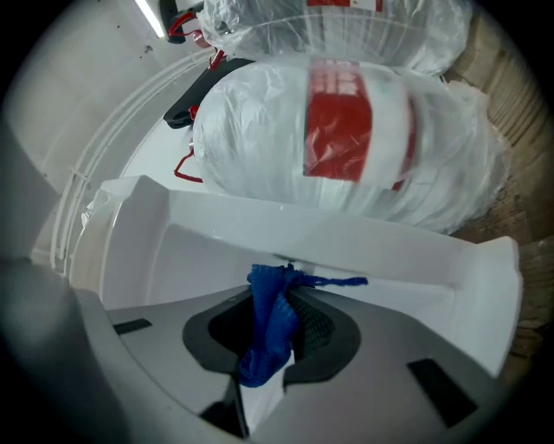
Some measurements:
[INFO] closest to lens, point column 314, row 173 or point column 222, row 166: Point column 314, row 173
[INFO] more distant: point column 228, row 112 or point column 259, row 301: Point column 228, row 112
[INFO] line length point column 245, row 105 to point column 259, row 301: 18.7 cm
